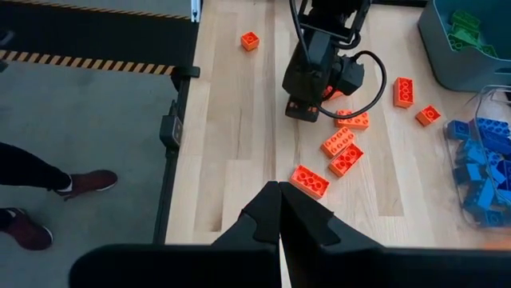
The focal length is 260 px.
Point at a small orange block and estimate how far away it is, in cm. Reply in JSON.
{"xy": [307, 181], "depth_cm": 45.8}
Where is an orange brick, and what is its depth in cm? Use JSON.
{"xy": [403, 84], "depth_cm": 55.9}
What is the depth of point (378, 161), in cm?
50.6
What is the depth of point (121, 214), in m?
1.254
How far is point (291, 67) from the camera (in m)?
0.340
